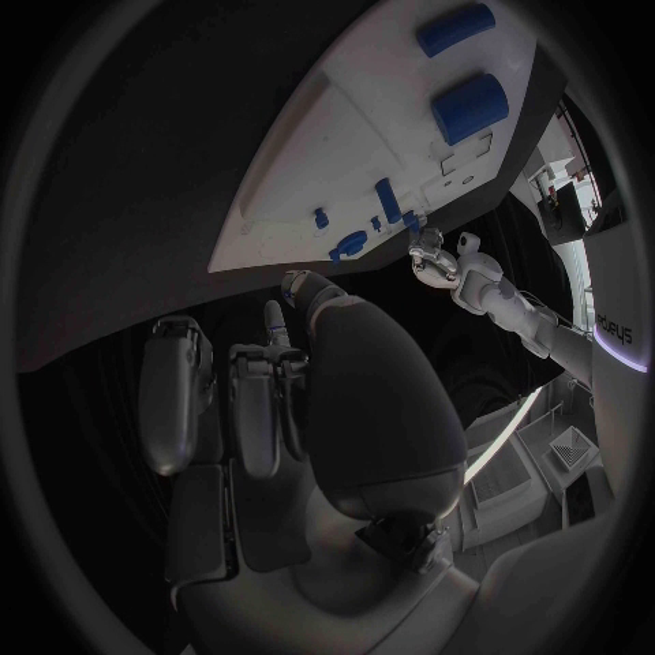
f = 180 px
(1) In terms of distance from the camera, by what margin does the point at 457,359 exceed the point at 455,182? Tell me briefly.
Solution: Approximately 647mm.
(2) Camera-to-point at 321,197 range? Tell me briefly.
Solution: Approximately 155mm.
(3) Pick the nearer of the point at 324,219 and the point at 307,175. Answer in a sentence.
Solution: The point at 307,175 is closer.
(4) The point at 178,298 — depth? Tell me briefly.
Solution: About 228mm.
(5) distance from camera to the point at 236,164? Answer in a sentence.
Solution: The point at 236,164 sits about 106mm away.
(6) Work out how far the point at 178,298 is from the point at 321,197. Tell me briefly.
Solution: About 242mm, straight-line.
